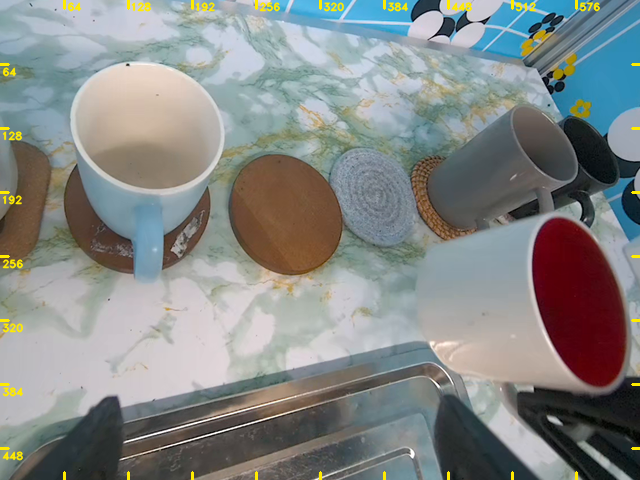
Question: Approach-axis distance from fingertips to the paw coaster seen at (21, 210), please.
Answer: approx. 18 centimetres

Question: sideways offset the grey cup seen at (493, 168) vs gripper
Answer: right 21 centimetres

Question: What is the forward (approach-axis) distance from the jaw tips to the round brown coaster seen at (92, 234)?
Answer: approx. 18 centimetres

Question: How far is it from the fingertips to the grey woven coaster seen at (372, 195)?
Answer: approx. 33 centimetres

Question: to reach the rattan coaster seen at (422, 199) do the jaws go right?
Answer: yes

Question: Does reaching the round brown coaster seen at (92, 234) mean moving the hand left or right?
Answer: left

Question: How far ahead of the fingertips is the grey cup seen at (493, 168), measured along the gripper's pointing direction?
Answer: approx. 27 centimetres

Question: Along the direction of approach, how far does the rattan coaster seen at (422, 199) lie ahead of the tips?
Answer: approx. 32 centimetres

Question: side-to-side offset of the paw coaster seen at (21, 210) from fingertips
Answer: left 18 centimetres

